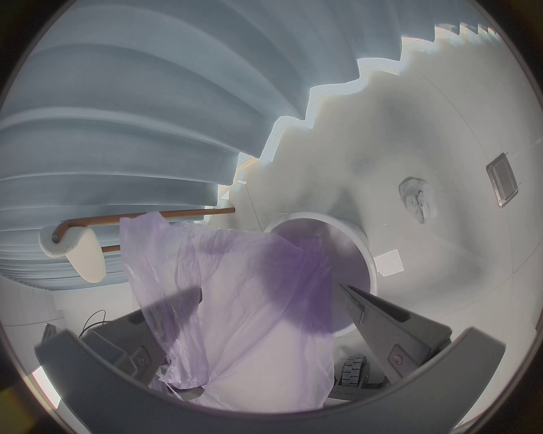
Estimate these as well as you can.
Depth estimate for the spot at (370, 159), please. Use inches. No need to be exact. around 14 inches
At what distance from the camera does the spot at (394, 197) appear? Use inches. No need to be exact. around 12 inches
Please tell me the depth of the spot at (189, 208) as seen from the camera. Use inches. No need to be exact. around 27 inches
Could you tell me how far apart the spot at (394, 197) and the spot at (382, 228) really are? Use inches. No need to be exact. around 3 inches
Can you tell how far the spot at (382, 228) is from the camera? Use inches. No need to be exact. around 13 inches
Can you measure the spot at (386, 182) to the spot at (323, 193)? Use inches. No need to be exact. around 7 inches
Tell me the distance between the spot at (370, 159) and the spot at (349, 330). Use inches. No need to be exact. around 16 inches
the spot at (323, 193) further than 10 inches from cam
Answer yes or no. yes
